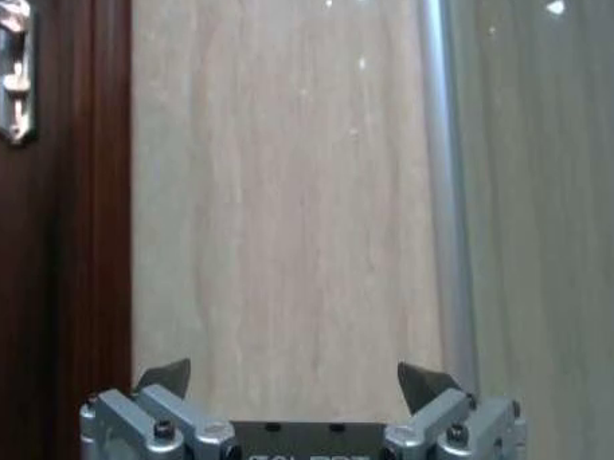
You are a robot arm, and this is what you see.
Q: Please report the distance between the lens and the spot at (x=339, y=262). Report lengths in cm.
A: 60.0 cm
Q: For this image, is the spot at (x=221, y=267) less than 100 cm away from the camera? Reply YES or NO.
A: YES
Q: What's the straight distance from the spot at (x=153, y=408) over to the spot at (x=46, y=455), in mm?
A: 415 mm
